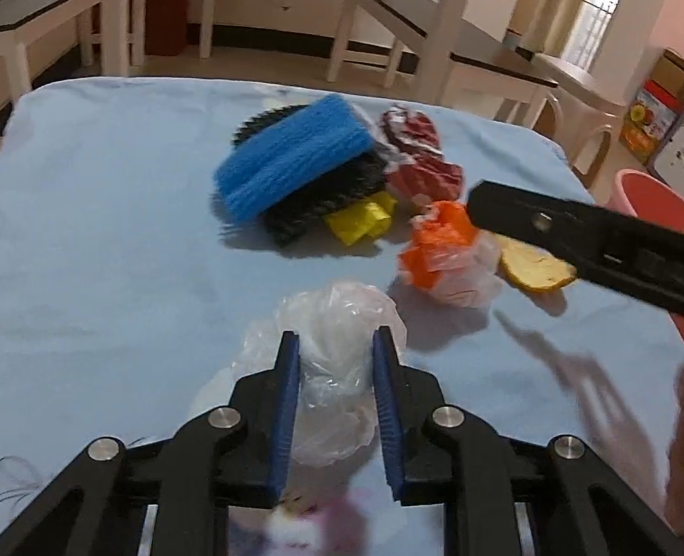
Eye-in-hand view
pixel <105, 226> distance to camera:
20 cm.
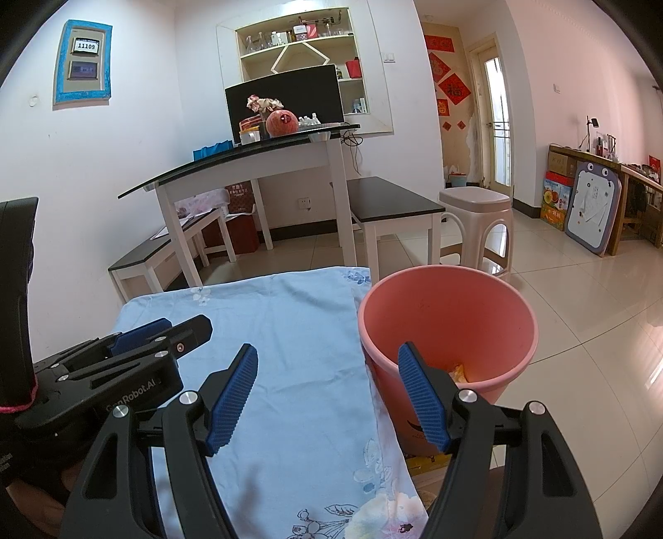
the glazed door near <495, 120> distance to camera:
215 cm.
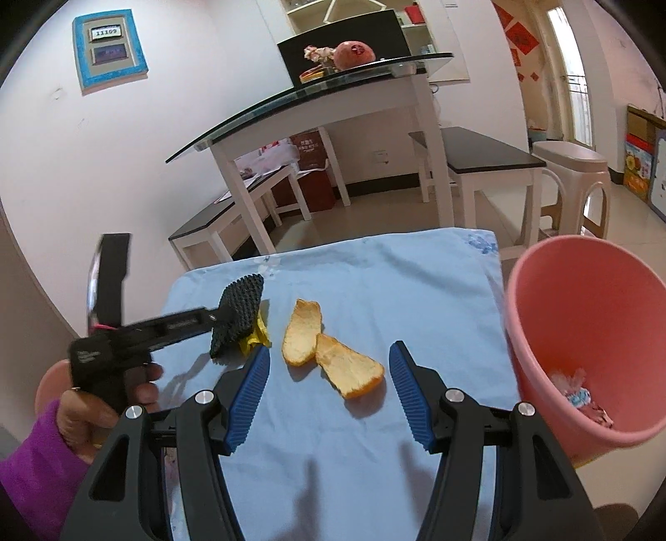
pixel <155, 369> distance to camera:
17 cm.
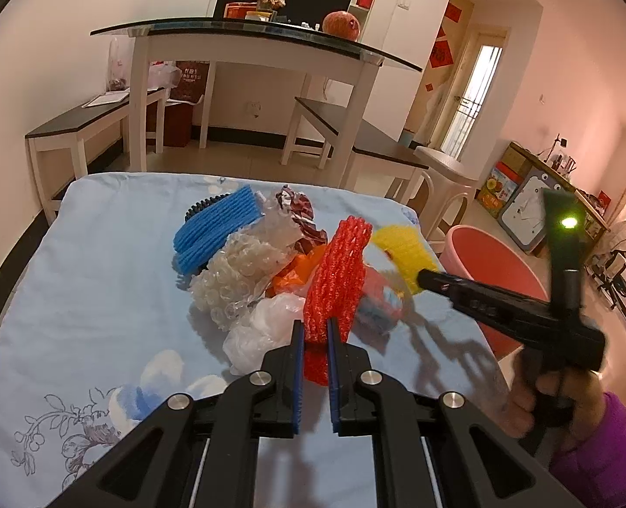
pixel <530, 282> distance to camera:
35 cm.
